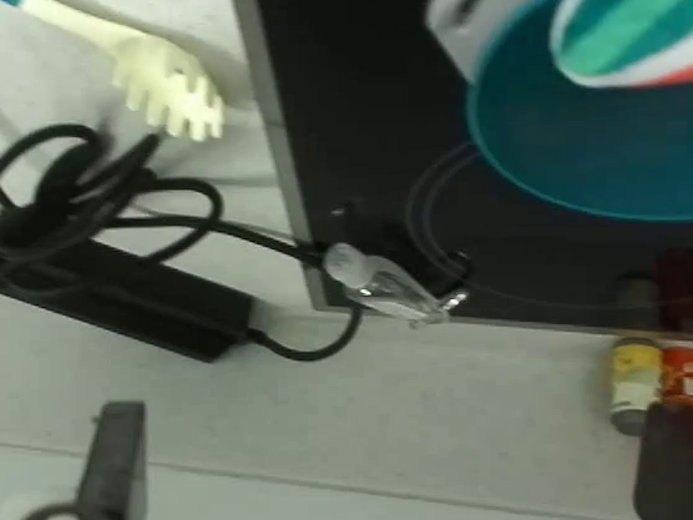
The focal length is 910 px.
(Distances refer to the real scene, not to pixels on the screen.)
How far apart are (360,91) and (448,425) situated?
28.0cm

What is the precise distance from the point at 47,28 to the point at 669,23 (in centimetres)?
26.2

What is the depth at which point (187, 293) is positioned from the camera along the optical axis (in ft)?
1.87

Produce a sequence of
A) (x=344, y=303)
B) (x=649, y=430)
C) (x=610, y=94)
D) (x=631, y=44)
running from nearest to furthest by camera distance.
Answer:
1. (x=649, y=430)
2. (x=631, y=44)
3. (x=610, y=94)
4. (x=344, y=303)

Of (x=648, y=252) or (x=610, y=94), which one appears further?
(x=648, y=252)

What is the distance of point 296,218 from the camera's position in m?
0.48

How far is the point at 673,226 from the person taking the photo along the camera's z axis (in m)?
0.45

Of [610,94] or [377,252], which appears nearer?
[610,94]

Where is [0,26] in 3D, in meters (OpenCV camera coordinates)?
(-0.149, -0.101, 0.385)

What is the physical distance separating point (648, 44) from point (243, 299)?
39.4 cm

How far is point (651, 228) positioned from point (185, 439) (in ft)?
1.05

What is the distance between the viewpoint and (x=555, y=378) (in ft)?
1.96

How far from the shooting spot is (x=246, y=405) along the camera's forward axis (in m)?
0.61

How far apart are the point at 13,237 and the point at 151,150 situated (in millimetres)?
89

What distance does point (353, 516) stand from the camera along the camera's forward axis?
576 millimetres

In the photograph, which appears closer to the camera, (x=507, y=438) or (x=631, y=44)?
(x=631, y=44)

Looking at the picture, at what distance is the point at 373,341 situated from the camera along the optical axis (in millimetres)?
618

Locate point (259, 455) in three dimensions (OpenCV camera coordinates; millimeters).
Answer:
(-57, 129, 596)

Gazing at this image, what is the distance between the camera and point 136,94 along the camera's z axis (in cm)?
38.8

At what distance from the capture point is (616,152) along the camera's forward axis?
0.980 ft

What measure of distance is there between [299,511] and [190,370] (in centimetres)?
12.3

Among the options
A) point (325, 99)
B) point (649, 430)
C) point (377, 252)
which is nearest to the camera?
point (649, 430)

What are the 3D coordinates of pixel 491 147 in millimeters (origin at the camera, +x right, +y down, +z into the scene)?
(41, -32, 275)
